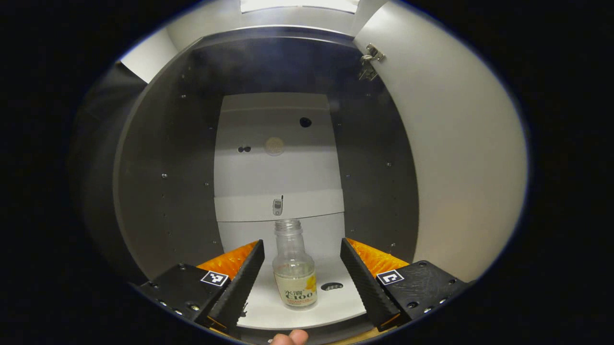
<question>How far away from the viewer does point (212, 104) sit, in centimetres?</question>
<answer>approximately 31.4 cm</answer>
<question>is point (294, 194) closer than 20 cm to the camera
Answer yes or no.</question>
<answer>no</answer>
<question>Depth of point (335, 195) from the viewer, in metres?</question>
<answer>approximately 0.397 m</answer>
